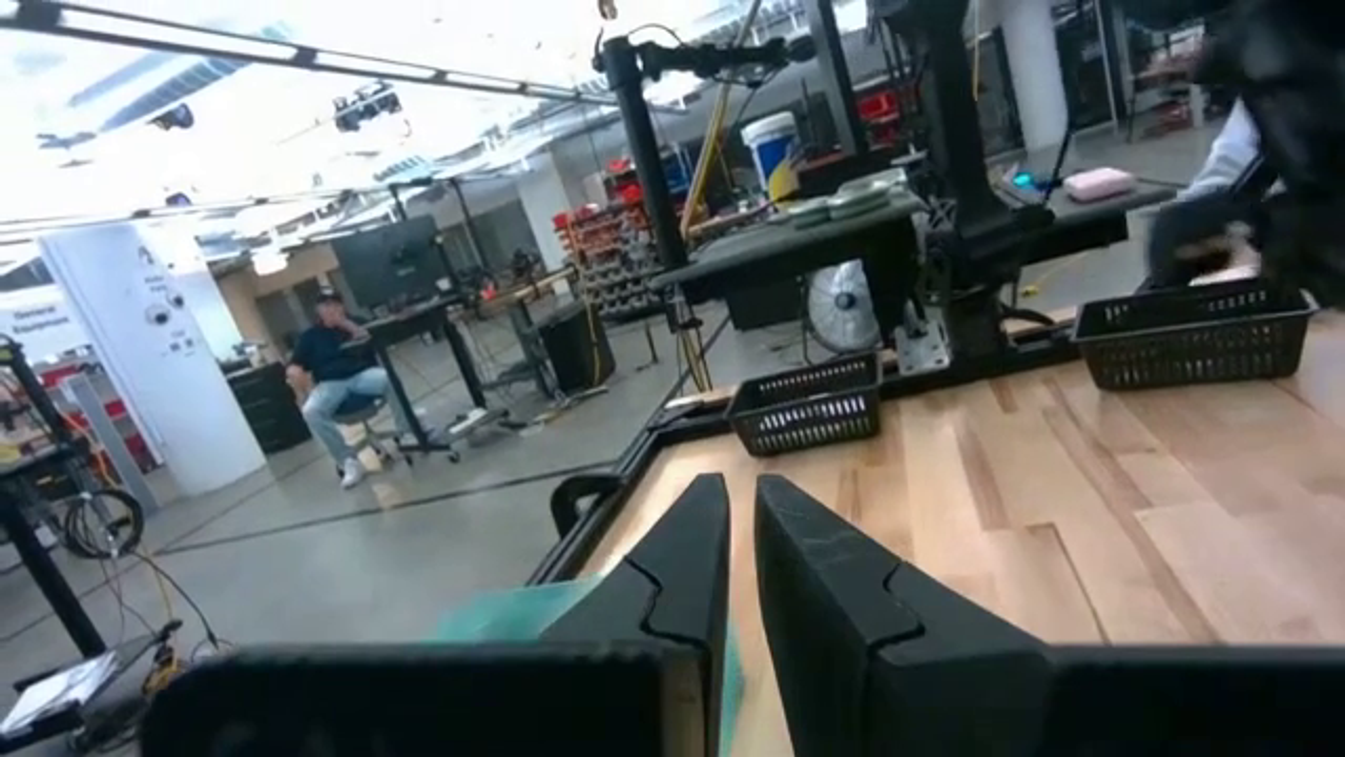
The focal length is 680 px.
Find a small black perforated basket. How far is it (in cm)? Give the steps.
Location: (805, 408)
Edges: (732, 421), (877, 393)
Size in the image = √((877 - 732)² + (421 - 393)²) = 148 px
Actual size ≈ 13.6 cm
Distance = focal length × actual size / size in the image = 680 × 13.6 / 148 = 62.5 cm
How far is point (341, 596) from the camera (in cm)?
279.1
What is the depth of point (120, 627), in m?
2.962
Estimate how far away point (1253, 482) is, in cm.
40.0
